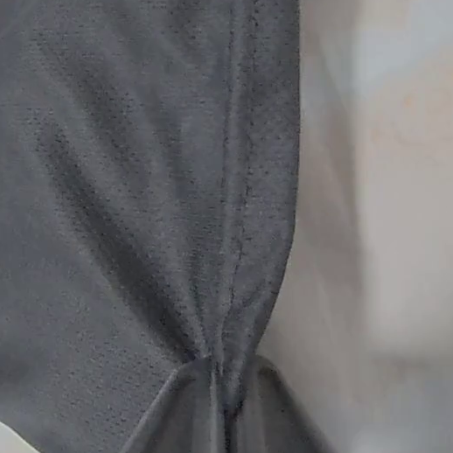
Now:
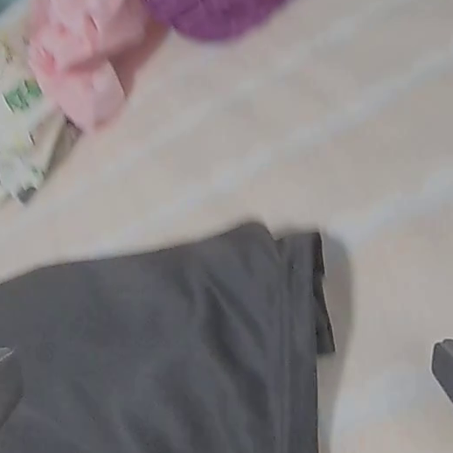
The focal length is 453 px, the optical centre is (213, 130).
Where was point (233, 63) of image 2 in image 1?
out of view
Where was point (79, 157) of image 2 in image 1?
out of view
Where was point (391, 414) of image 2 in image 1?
out of view
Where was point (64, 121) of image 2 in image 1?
out of view
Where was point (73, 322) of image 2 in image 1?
out of view
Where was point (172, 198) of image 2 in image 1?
out of view
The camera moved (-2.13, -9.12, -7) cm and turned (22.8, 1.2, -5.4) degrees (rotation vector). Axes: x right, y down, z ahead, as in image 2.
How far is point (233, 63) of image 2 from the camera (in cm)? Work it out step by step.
Same point in image 1: out of view, so can't triangulate
Depth ~ 37.3 cm
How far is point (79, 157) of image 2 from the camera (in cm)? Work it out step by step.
Same point in image 1: out of view, so can't triangulate
Depth ~ 43.3 cm
